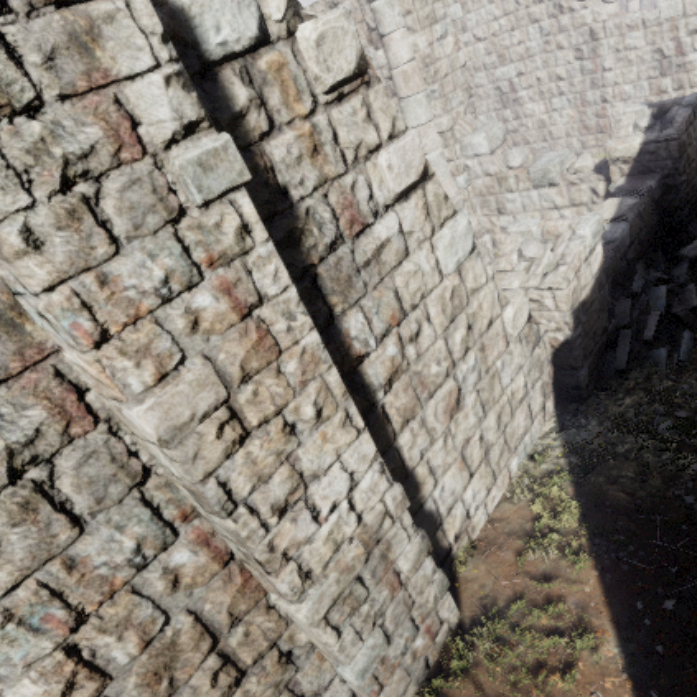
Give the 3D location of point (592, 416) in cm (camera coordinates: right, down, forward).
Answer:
(353, 98, 723)

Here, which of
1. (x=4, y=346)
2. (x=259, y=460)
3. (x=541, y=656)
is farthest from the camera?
(x=541, y=656)

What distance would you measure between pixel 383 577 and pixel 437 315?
260 centimetres

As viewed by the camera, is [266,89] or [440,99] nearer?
[266,89]

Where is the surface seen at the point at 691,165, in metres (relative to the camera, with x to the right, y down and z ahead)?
(6.57, -3.47, 9.79)

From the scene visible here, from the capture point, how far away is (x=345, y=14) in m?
4.20

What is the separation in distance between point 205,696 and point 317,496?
1.68 m

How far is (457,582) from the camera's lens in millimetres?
5919

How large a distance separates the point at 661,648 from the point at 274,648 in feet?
11.4

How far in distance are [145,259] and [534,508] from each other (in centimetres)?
530

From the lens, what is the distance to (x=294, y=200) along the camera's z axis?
405 cm

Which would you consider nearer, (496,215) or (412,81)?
(412,81)

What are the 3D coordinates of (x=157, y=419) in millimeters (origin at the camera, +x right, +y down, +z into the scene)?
(-1036, 404, 2996)

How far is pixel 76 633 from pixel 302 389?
6.52ft

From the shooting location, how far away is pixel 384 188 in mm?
4718

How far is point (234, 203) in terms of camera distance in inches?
128

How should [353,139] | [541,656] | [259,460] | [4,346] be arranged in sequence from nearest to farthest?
[4,346], [259,460], [353,139], [541,656]

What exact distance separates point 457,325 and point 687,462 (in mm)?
3234

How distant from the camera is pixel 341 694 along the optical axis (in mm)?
4846

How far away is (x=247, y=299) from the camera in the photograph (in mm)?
3363

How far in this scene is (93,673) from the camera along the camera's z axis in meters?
3.25

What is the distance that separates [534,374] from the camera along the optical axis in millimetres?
7087

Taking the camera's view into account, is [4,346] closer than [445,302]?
Yes
